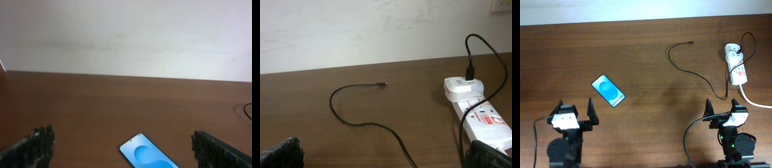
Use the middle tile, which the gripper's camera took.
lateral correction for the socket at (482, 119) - right
